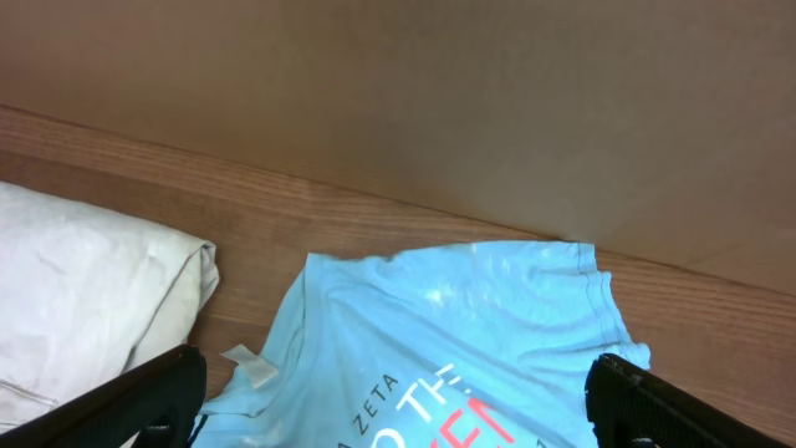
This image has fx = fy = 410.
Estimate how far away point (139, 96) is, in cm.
36.0
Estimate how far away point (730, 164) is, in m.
0.273
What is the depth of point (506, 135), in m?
0.295
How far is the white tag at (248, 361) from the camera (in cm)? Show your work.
True span ≈ 4.5 cm
Endpoints: (235, 347), (267, 380)
Apparent span = √((267 − 235)² + (380 − 347)²) = 46 px
Distance from the camera = focal length × true span ÷ apparent span = 410 × 4.5 ÷ 46 = 40.1 cm
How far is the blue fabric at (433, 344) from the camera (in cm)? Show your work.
True span ≈ 38.0 cm
Endpoints: (266, 344), (634, 344)
Apparent span = 634 − 266 = 368 px
Distance from the camera = focal length × true span ÷ apparent span = 410 × 38.0 ÷ 368 = 42.3 cm
